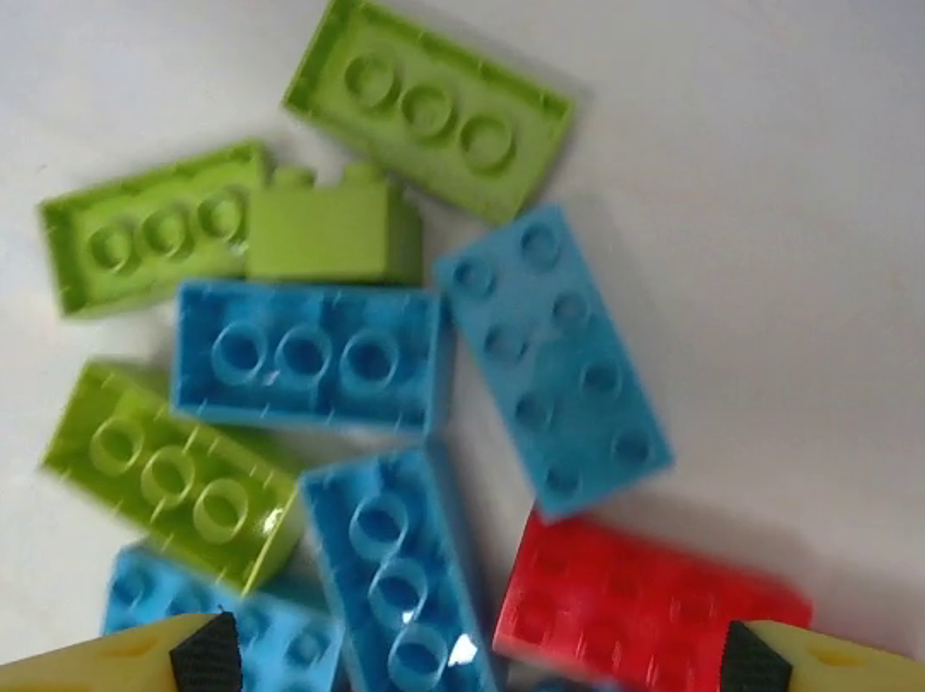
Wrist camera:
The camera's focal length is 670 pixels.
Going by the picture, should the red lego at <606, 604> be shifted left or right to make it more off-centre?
right
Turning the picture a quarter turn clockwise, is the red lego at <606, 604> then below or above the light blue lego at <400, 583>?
below
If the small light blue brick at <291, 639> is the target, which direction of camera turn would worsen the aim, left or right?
right
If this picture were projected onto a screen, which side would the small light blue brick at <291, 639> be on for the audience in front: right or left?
left
